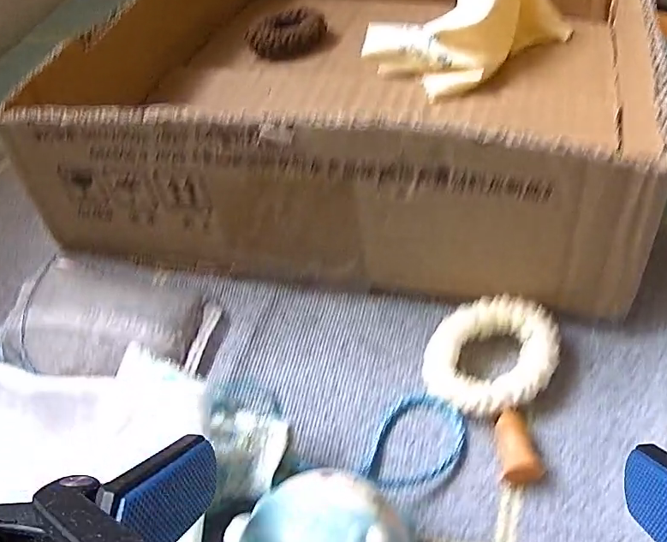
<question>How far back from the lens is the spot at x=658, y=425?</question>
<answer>approx. 7.6 inches</answer>
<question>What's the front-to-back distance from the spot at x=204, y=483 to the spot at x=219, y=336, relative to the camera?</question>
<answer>approx. 4.6 inches</answer>
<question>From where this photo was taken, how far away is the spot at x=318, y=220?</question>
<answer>approx. 8.7 inches</answer>
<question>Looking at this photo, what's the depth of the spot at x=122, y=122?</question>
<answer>approx. 8.3 inches</answer>
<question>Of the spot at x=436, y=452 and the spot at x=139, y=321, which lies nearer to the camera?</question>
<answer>the spot at x=436, y=452</answer>
